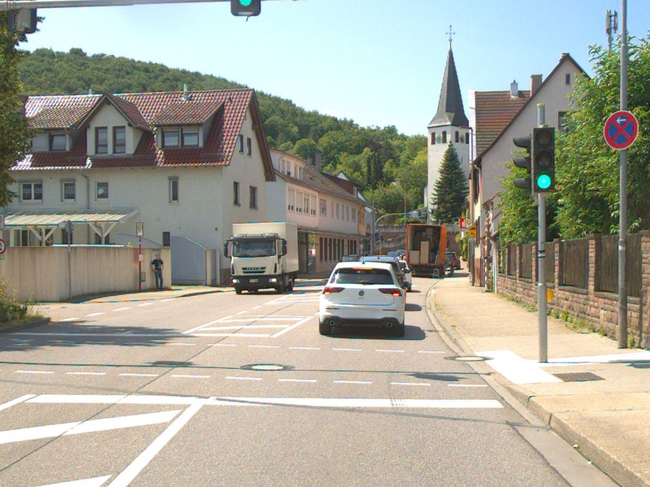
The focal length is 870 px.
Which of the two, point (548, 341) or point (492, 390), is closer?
point (492, 390)

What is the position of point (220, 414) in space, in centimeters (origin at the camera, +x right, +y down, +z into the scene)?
(-102, 159, 848)

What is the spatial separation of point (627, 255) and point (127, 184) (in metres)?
41.9

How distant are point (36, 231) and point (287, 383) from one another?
43.8 metres

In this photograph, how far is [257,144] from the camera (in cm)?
5860

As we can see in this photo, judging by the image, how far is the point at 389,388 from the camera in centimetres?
1024

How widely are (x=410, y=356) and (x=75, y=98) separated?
162 ft

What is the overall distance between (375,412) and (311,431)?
3.86ft

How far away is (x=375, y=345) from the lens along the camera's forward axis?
15.3 metres

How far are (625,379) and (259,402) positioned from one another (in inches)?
175

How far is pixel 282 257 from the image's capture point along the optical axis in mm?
39774

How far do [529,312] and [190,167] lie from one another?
109ft

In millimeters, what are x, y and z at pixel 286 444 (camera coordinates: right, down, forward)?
(-319, 1589, 7143)

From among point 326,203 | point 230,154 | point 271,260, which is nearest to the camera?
point 271,260

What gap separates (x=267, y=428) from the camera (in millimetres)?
7900

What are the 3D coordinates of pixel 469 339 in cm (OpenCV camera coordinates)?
(264, 168, 1570)

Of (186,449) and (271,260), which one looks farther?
(271,260)

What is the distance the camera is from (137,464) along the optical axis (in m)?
6.51

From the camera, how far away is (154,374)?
1124 cm

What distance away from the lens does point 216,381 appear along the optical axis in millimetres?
10879

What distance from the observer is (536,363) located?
40.3 feet

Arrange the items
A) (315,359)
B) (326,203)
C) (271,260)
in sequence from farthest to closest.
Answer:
(326,203), (271,260), (315,359)

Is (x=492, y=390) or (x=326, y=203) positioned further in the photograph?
(x=326, y=203)
